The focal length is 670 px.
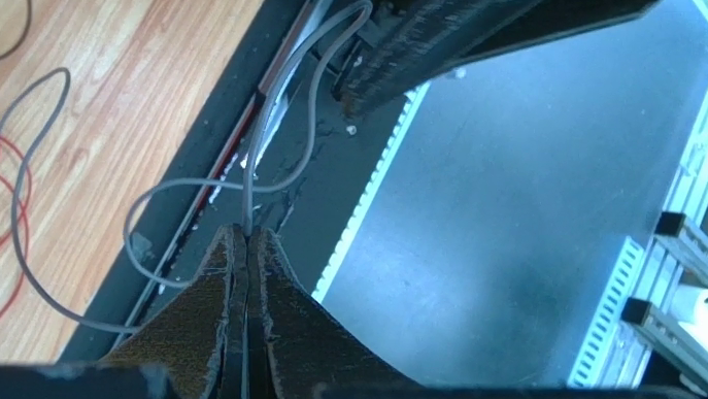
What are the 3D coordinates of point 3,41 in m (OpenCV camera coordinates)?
(-0.212, -0.095, 0.374)

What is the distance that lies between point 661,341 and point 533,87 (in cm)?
35.4

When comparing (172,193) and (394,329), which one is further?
(394,329)

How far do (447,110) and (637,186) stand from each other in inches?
12.15

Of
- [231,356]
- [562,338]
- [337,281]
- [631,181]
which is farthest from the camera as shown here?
[631,181]

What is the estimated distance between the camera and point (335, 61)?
52.1 cm

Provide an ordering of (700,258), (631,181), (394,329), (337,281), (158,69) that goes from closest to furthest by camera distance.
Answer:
(158,69)
(337,281)
(394,329)
(631,181)
(700,258)

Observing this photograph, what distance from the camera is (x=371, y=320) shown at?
57.8cm

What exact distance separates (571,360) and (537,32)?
2.170 feet

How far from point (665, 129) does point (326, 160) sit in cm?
48.2

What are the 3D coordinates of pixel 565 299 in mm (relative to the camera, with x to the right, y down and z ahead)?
(214, 102, 742)

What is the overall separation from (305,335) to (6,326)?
1.249 ft

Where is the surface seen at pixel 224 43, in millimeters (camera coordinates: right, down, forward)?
(-94, -111, 466)

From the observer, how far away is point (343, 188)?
0.538 metres

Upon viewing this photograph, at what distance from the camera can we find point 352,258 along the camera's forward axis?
557 mm

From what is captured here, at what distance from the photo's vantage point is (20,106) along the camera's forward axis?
1.262 ft

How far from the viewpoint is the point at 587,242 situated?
0.754 metres

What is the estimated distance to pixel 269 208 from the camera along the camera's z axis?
0.501 m

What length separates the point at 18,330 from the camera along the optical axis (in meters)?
0.401

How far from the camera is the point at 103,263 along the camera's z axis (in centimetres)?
43.1

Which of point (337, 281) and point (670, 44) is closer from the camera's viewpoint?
point (337, 281)

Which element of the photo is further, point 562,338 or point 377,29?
point 562,338

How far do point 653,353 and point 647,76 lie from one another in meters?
0.326
